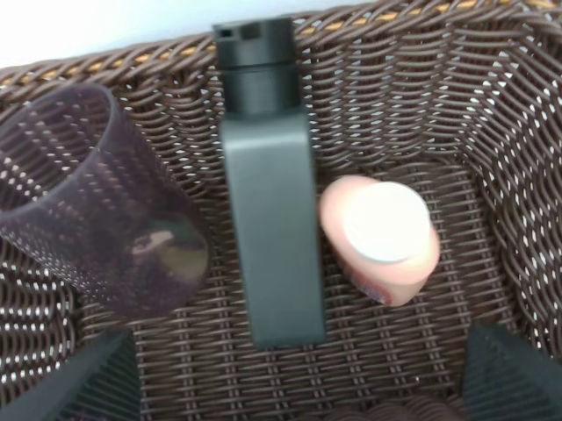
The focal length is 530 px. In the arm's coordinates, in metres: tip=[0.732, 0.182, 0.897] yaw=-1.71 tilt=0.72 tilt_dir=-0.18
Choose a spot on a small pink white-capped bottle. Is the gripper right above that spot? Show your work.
Small pink white-capped bottle: pixel (379, 235)
Where the gripper would land: (280, 366)
Error right in the image ≈ 0.032 m
Error up in the image ≈ 0.041 m
Image right, in the arm's axes = (cos(yaw), sin(yaw)) = (cos(-1.71), sin(-1.71)) = (-0.139, -0.990)
Image up, in the arm's axes = (-sin(yaw), cos(yaw)) = (0.990, -0.139)
Move = error right × image right + error up × image up = 0.032 × (-0.139, -0.990) + 0.041 × (0.990, -0.139) = (0.036, -0.037) m
Target = tip + move = (0.732, 0.182) + (0.036, -0.037) = (0.768, 0.145) m
Distance to move = √(0.036² + (-0.037)²) = 0.052 m
Lined up (within 0.02 m)? 0.052 ≥ 0.02, so no
